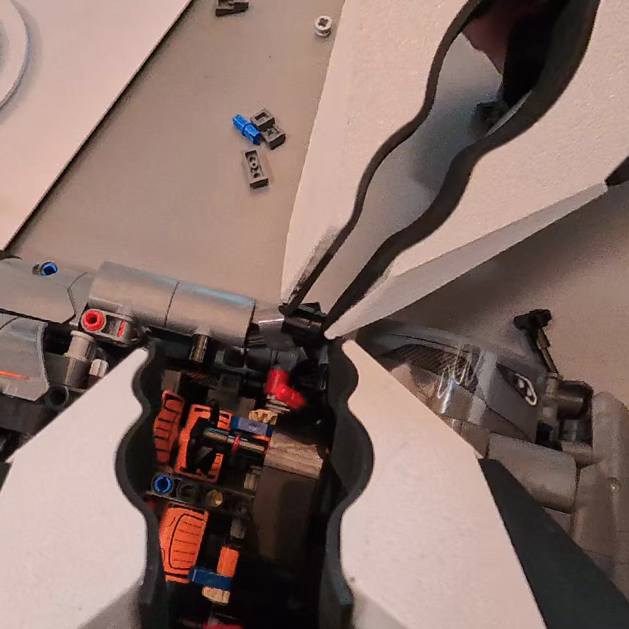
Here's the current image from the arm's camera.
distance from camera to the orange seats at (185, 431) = 0.14 metres
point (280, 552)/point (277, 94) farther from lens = Point (277, 94)
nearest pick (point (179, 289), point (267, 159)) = Point (179, 289)
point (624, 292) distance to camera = 0.21 metres
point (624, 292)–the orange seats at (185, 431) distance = 0.17 metres
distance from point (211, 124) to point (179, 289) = 0.11 metres
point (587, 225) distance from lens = 0.22 metres
